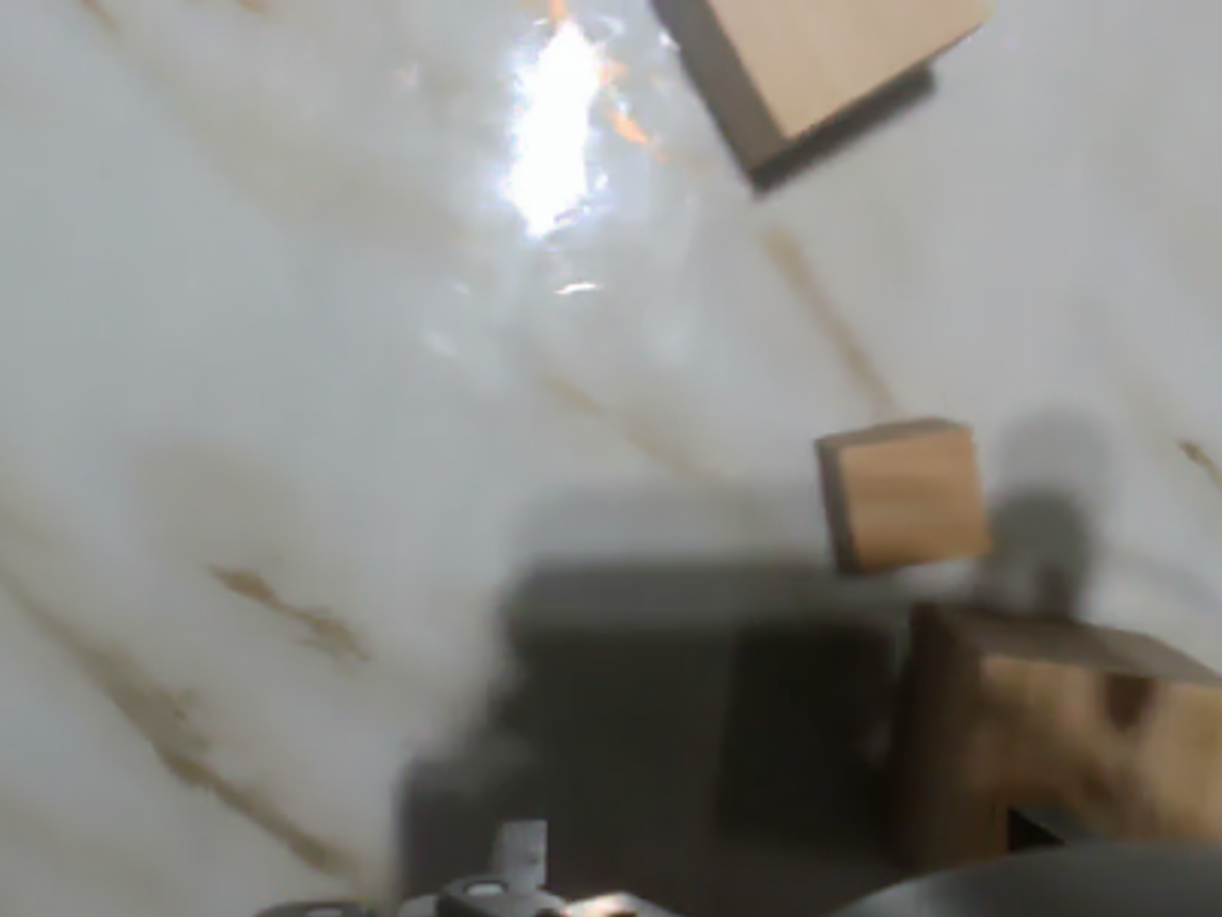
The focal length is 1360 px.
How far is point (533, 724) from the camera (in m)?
0.345
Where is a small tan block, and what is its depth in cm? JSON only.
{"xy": [902, 467], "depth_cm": 30.7}
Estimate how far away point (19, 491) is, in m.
0.336
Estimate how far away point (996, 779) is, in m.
0.289
